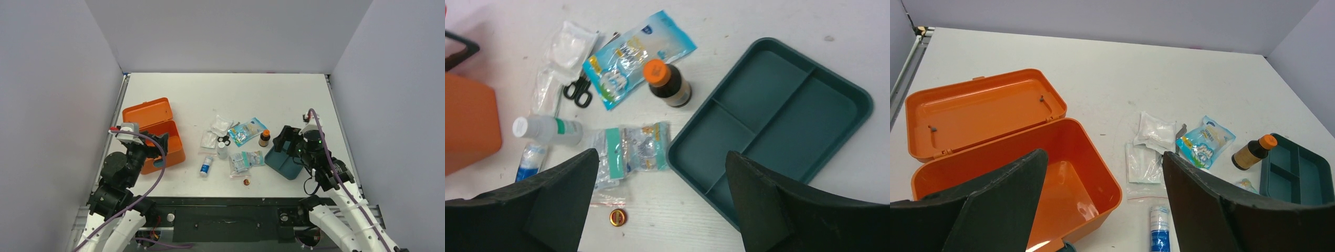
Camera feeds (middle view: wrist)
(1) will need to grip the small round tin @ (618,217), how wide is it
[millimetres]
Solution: 29
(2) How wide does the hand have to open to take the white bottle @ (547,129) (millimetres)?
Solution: 44
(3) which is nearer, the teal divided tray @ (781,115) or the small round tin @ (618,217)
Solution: teal divided tray
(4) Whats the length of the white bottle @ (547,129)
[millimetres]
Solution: 104
